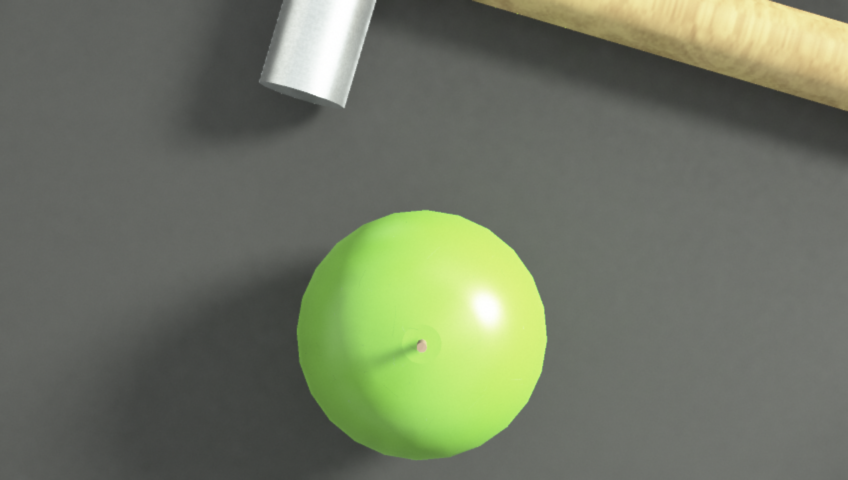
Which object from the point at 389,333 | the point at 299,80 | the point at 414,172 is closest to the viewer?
the point at 389,333

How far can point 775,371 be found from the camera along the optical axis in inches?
13.56

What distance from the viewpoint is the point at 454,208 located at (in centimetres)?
34.4

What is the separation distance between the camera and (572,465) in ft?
1.128

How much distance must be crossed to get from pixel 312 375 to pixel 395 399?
0.027m

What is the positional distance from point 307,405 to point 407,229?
8.1cm

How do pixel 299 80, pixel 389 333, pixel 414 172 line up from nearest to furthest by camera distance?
pixel 389 333 → pixel 299 80 → pixel 414 172

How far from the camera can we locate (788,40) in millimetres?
320

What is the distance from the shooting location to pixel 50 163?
344 mm

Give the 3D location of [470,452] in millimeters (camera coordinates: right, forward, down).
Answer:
(15, 344, 67)

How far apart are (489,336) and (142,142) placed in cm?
13.5

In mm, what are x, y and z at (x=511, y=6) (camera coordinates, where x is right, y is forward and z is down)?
(26, 328, -70)

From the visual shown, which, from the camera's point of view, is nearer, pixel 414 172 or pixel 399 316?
pixel 399 316

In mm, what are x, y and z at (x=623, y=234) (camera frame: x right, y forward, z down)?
(63, 344, -2)

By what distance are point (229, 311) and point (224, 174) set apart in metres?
0.043

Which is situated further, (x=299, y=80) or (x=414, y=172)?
(x=414, y=172)

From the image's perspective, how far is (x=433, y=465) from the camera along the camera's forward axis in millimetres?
344

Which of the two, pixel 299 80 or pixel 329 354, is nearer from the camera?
pixel 329 354

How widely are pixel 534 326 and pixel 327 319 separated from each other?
5.6 cm

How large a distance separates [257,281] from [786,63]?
6.84 inches

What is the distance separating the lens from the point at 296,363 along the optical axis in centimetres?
34.4

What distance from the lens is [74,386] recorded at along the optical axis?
0.344 m

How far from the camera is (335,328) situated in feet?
0.937
